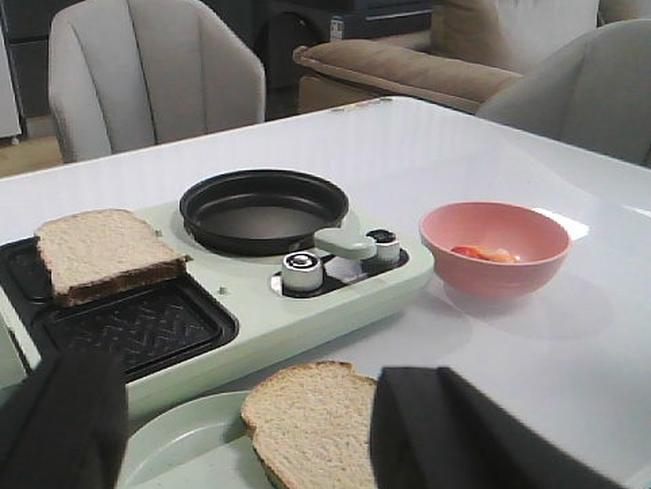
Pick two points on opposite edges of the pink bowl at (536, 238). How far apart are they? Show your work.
True size ≈ 12.3 cm
Opposite edges: (430, 249), (567, 249)
Size in pixels = 567 − 430 = 137 px
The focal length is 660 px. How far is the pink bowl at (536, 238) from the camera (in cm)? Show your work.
Distance = focal length × true size ÷ size in pixels = 660 × 12.3 ÷ 137 = 59.3 cm
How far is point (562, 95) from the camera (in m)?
1.12
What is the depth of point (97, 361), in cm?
10.9
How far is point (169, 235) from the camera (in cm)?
62.4
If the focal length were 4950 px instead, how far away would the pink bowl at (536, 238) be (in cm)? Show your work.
Distance = focal length × true size ÷ size in pixels = 4950 × 12.3 ÷ 137 = 444.4 cm
